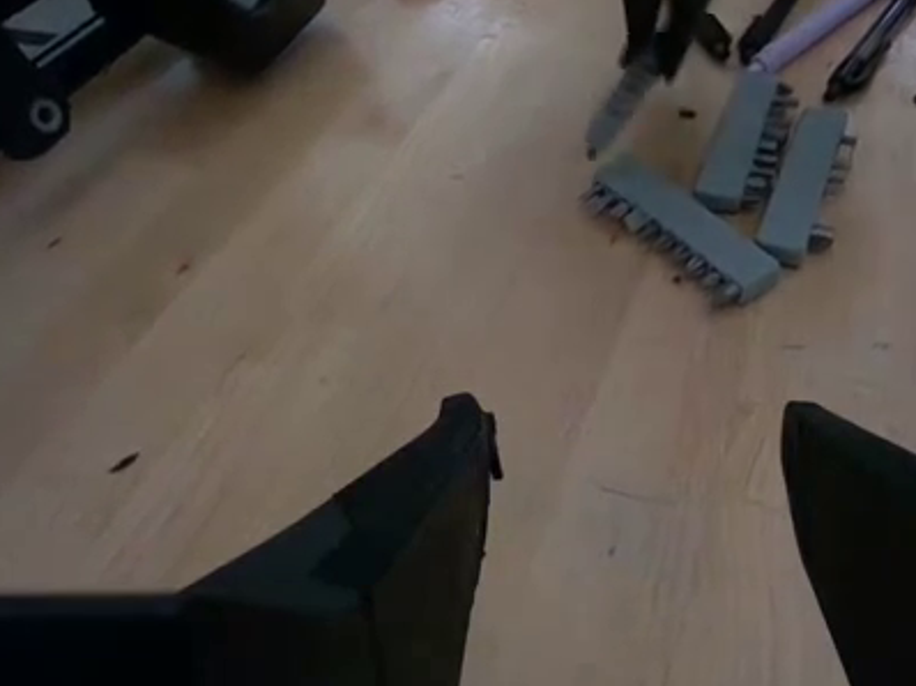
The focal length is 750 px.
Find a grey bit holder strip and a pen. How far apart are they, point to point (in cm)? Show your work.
Grey bit holder strip: at (634, 196), depth ≈ 28.6 cm
Pen: at (852, 72), depth ≈ 32.5 cm
Difference across the image ≈ 11.6 cm
Depth difference = 32.5 - 28.6 = 3.9 cm
Total distance = sqrt(difference across the image^2 + depth difference^2) = sqrt(11.6^2 + 3.9^2) = 12.2 cm
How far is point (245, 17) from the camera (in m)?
0.353
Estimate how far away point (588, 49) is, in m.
0.373
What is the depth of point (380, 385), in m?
0.250
